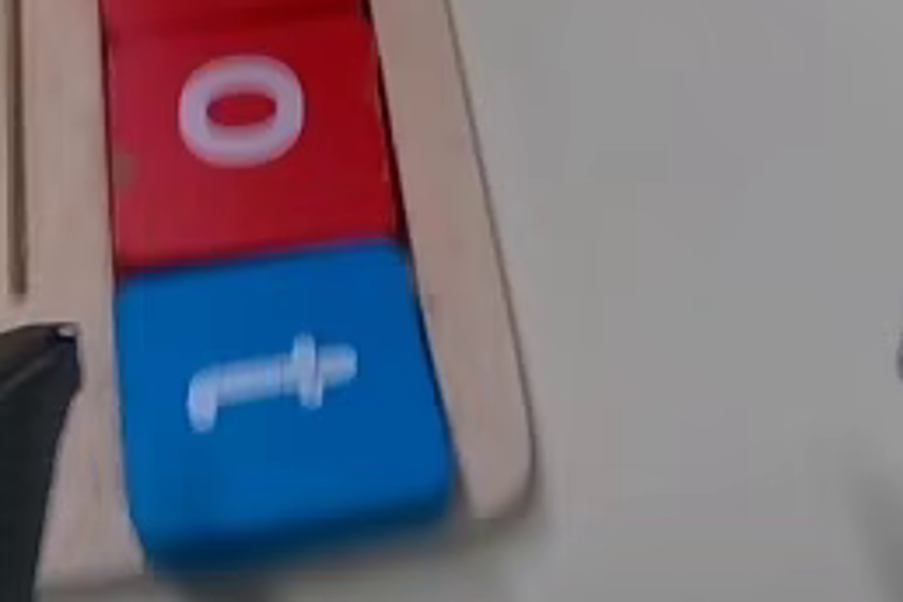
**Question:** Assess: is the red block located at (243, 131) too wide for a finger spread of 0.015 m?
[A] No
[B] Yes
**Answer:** [B] Yes

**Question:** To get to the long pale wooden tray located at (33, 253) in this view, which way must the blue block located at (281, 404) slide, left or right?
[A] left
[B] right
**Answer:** [A] left

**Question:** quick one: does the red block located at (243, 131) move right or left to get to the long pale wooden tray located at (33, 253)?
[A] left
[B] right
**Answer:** [A] left

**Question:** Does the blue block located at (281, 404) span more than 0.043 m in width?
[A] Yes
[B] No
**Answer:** [B] No

